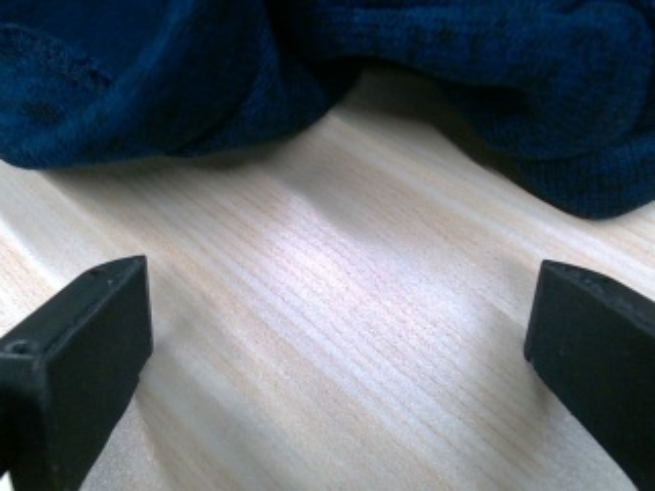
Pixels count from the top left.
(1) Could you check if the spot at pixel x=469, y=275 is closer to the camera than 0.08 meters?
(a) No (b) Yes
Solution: (a)
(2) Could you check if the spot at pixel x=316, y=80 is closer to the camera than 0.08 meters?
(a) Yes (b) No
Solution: (b)
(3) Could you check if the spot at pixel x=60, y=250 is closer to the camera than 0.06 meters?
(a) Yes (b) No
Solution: (b)
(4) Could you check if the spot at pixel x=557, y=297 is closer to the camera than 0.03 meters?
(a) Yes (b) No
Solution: (b)
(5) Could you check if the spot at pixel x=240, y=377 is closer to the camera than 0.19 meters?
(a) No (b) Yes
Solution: (b)
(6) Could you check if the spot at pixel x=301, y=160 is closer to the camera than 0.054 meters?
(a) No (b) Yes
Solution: (a)
